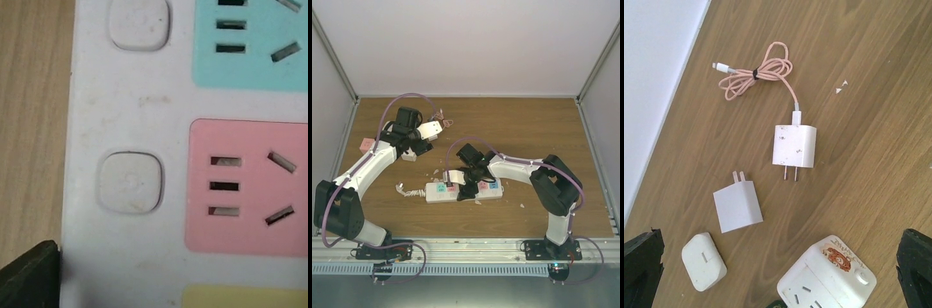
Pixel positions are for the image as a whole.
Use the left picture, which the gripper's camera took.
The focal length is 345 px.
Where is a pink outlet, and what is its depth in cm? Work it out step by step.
Location: (255, 187)
Opposite edges: (250, 254), (258, 121)
Span in the image = sqrt((258 - 250)**2 + (254 - 121)**2) = 133 px
Physical span ~ 3.3 cm
Depth = focal length * physical span / span in the image = 345 * 3.3 / 133 = 8.6 cm
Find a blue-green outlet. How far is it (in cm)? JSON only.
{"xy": [258, 26], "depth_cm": 8.8}
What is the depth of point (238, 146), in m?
0.087
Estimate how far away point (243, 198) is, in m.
0.086
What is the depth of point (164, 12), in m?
0.088
